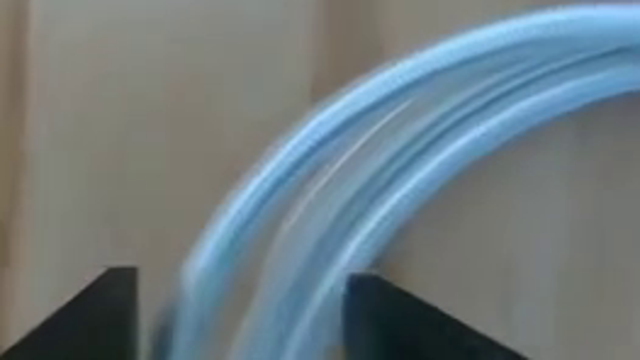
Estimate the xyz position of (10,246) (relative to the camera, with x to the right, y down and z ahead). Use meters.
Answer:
(-0.048, 0.011, 0.118)

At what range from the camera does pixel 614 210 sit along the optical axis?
0.431 ft

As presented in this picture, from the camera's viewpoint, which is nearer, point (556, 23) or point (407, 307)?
point (407, 307)

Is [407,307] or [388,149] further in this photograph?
[388,149]

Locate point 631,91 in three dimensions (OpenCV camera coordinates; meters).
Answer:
(0.046, -0.013, 0.129)

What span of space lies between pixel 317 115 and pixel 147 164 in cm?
2.8

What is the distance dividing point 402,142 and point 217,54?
0.031 metres

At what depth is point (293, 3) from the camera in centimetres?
12.3

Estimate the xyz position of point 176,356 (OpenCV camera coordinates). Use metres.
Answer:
(-0.020, 0.025, 0.109)

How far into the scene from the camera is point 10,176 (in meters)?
0.116

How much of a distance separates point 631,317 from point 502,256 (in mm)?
24

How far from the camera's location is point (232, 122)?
12.3 cm

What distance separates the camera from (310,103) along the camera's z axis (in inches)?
4.91

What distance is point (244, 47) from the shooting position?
123 mm

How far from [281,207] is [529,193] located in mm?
39

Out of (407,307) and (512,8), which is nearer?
(407,307)

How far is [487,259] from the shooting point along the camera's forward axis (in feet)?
0.417

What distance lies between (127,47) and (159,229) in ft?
0.095

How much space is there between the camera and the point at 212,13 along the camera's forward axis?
0.122m

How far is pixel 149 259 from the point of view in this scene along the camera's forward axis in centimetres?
12.1
